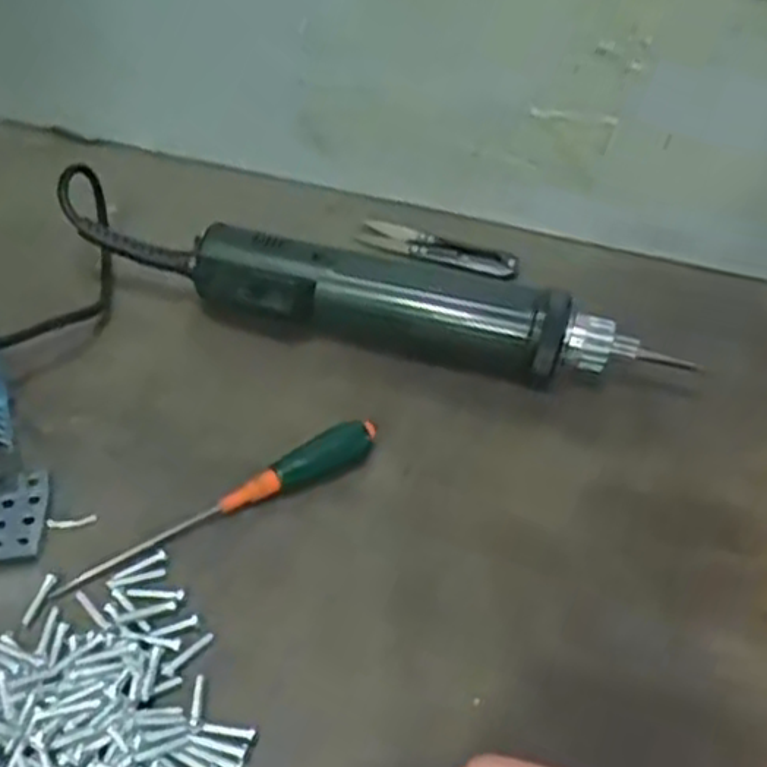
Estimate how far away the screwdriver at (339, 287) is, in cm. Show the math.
Edges: (60, 201), (699, 368)
True size parallel to the image plane ~ 32.5 cm
Size in pixels = sqrt((699 - 60)**2 + (368 - 201)**2) = 660 px
Focal length ~ 950 px
Distance = focal length * true size / size in pixels = 950 * 32.5 / 660 = 46.8 cm
